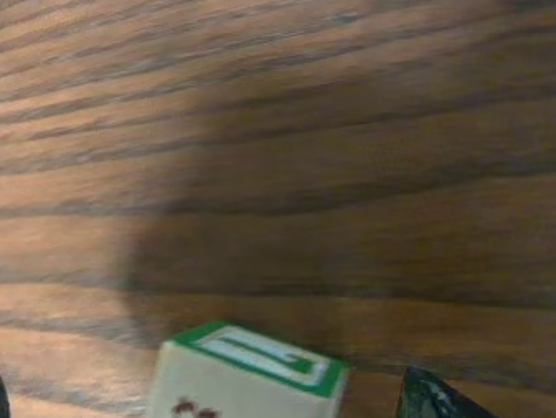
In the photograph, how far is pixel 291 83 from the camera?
0.395ft

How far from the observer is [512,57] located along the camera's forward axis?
0.112 m

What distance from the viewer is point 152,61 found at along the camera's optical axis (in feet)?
0.419

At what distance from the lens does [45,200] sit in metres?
0.131

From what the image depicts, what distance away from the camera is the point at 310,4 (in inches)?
4.76

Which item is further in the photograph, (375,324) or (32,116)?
(32,116)

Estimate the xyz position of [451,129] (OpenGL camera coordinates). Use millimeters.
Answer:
(34, 16, -113)

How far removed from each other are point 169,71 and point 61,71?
0.100 feet

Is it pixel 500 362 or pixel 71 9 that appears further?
pixel 71 9

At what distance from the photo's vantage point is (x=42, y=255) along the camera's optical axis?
0.131 metres

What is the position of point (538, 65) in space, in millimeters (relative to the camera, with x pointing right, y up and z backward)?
(49, 27, -111)

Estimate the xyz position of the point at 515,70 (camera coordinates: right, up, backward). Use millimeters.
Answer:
(45, 27, -112)

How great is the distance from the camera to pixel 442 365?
0.111 m

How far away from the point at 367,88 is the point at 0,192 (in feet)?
0.316

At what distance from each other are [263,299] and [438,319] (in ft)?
0.116

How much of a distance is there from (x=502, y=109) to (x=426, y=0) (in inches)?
1.07

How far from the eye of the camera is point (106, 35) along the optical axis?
131 mm

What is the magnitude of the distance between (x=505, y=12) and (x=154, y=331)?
10.0cm

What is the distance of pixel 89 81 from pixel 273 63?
0.154 ft

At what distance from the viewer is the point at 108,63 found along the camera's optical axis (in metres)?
0.130
